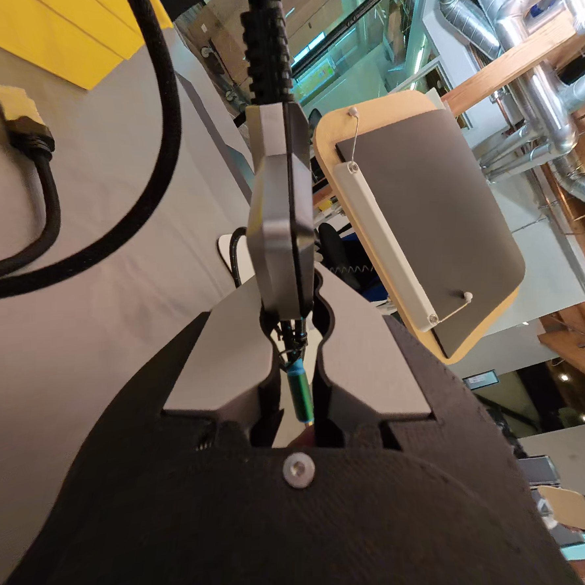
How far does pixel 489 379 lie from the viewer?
8.676 ft

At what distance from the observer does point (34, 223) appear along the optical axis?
0.540 ft

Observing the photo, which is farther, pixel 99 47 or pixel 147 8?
pixel 99 47

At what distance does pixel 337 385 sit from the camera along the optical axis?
70mm

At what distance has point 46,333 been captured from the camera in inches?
5.70

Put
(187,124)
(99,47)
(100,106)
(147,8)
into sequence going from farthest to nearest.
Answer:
1. (187,124)
2. (100,106)
3. (99,47)
4. (147,8)

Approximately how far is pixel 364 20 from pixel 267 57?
5882 mm

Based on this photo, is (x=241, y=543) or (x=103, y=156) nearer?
(x=241, y=543)

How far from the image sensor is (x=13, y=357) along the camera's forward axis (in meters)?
0.130

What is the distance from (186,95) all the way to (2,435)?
53.5cm

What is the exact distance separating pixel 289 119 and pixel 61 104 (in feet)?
0.858

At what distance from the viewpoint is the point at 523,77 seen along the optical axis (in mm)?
2213

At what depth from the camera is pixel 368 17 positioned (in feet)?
13.100

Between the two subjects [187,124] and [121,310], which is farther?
[187,124]

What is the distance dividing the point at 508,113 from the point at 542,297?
2642 millimetres

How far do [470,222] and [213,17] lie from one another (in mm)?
4387

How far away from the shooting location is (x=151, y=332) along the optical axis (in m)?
0.197

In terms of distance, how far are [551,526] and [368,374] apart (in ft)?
10.098

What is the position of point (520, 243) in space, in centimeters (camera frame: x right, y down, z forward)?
(337.5, -71.7, 383.1)

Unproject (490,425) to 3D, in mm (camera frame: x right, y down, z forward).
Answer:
(46, 31, 61)

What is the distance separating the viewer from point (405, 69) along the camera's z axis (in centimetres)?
420.1

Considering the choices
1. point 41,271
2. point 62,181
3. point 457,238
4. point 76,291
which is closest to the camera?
point 41,271

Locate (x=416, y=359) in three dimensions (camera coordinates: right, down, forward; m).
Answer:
(0.036, 0.020, 0.077)
